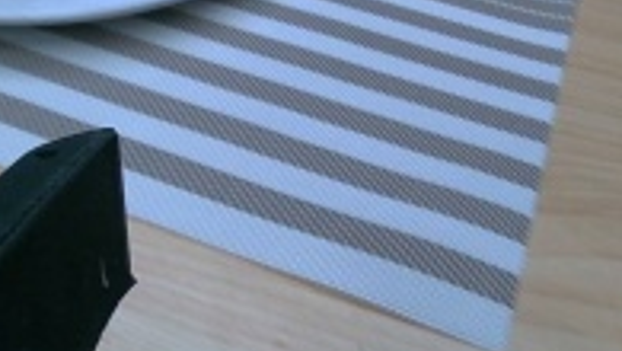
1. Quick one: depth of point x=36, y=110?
22.5cm.
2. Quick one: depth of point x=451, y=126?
23.2cm.
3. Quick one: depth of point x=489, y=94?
24.5cm.
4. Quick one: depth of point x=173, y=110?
22.9cm.
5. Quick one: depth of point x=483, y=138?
22.9cm.
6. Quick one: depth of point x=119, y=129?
22.1cm.
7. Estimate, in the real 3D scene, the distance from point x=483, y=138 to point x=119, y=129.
11.8cm.
